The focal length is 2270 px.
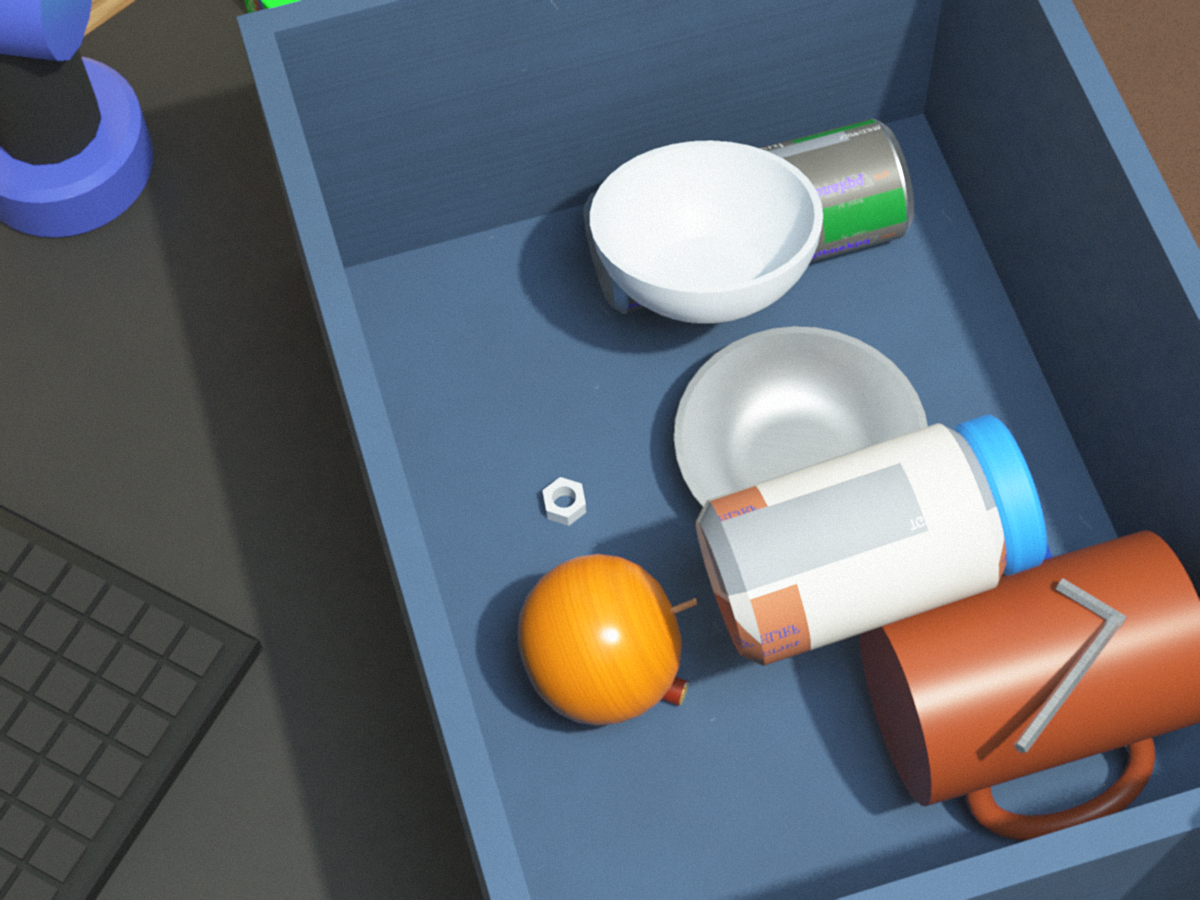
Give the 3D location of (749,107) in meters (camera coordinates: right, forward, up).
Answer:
(0.065, 0.986, 0.149)

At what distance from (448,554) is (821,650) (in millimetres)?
157

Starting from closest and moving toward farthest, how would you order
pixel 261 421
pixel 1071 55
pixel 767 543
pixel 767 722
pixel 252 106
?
1. pixel 767 543
2. pixel 1071 55
3. pixel 767 722
4. pixel 261 421
5. pixel 252 106

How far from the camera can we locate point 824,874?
86.6cm

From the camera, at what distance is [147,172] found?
3.354 ft

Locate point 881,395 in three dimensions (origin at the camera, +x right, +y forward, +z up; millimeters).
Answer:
(117, 943, 23)

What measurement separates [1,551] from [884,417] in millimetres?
366

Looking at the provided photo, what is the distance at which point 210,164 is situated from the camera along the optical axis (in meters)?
1.03

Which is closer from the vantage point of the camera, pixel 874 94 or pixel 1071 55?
pixel 1071 55

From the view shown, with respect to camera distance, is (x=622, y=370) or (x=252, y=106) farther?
(x=252, y=106)

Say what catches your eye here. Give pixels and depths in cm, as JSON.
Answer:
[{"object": "bowl", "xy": [787, 407], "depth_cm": 95.7}, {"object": "jar", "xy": [870, 537], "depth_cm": 78.4}]

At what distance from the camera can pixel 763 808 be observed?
87.9 cm

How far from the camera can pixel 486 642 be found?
91.5 centimetres

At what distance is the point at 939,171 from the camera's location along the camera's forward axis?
1016mm

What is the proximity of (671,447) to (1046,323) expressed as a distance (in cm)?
16.4

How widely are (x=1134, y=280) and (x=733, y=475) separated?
0.632ft

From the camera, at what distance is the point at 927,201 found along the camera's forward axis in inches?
39.72

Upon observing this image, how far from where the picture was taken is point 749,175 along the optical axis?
936mm
